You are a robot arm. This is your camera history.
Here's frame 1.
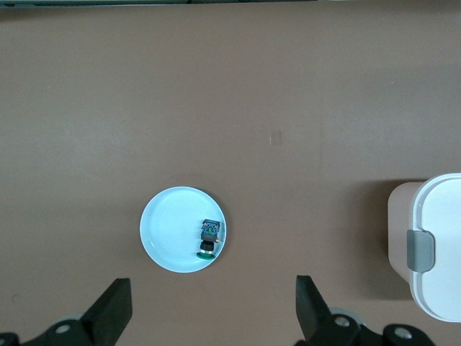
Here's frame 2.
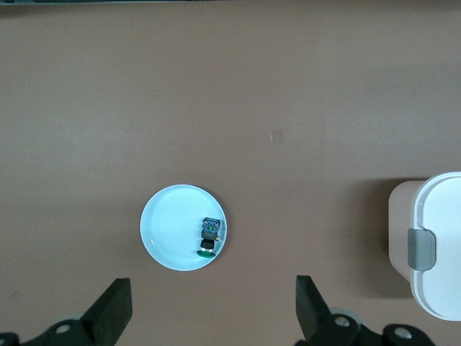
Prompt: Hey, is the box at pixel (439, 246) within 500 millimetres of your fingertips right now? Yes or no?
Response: Yes

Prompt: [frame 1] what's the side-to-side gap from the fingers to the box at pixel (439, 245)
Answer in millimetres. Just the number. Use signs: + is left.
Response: -328

